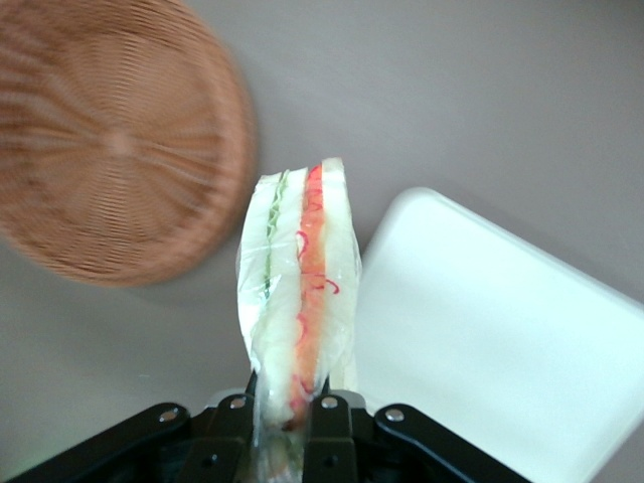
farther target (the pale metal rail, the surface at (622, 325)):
No pale metal rail in view.
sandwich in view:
YES.
